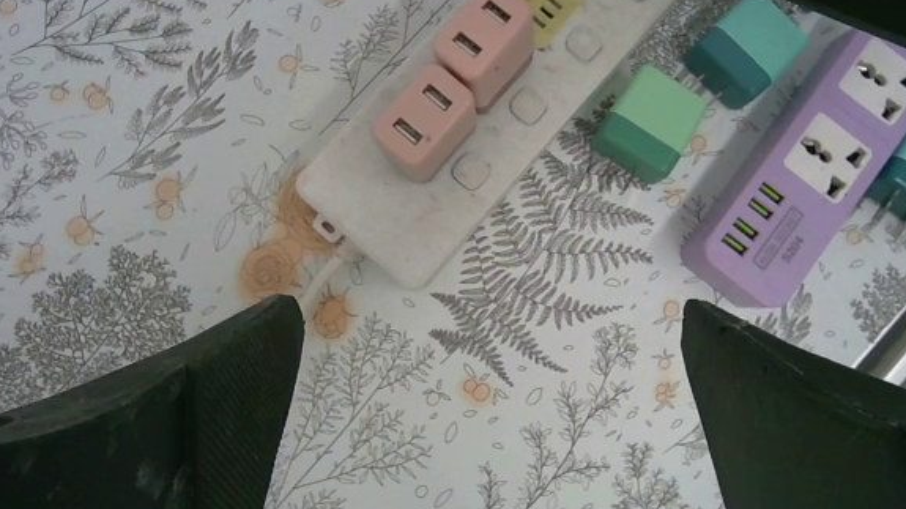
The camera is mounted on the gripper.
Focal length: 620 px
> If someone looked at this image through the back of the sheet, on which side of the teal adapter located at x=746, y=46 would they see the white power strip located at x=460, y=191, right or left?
Right.
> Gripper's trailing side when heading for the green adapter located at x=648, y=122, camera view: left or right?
Left.
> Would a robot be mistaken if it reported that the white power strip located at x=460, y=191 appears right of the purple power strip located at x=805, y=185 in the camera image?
Yes.
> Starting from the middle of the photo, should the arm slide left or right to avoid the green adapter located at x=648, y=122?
Left.
